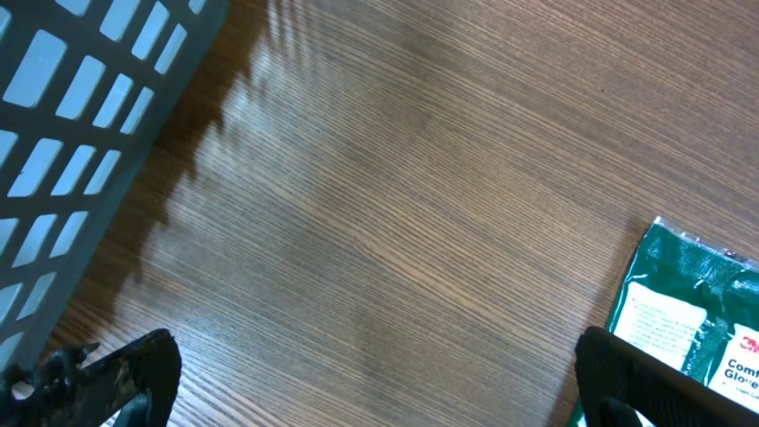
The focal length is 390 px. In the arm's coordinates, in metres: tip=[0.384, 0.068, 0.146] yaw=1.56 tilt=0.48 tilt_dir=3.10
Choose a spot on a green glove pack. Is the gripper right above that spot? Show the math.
Green glove pack: pixel (683, 316)
Spot straight below the gripper: (375, 271)
Gap right in the picture ≈ 0.200 m
Gap up in the picture ≈ -0.028 m
Picture right, in the arm's axes = (cos(yaw), sin(yaw)) = (cos(1.56), sin(1.56)) = (0.011, 1.000)
Picture up, in the arm's axes = (-sin(yaw), cos(yaw)) = (-1.000, 0.011)
Move = gap right × picture right + gap up × picture up = 0.200 × (0.011, 1.000) + (-0.028) × (-1.000, 0.011) = (0.030, 0.200) m
New position = tip + move = (0.384, 0.068) + (0.030, 0.200) = (0.414, 0.268) m
Length of the move = √(0.030² + 0.200²) = 0.202 m
Lined up (within 0.02 m)? 0.202 ≥ 0.02, so no
